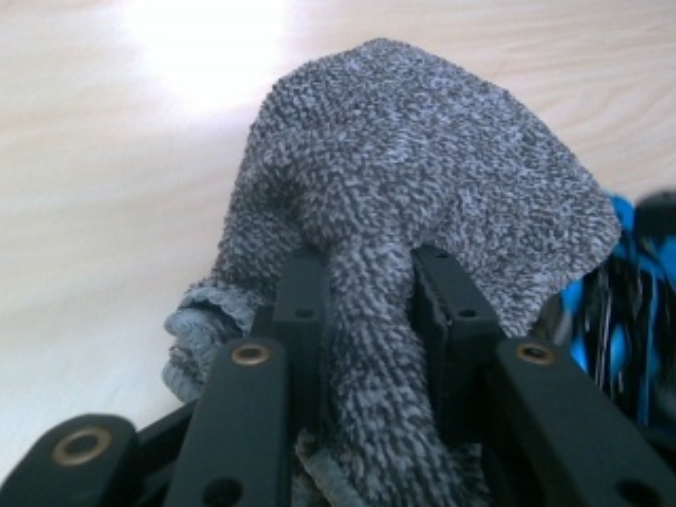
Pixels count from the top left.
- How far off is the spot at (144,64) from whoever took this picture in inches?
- 8.5 in.
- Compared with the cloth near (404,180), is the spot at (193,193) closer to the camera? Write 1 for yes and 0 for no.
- 0
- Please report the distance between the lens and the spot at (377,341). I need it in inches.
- 3.0 in.
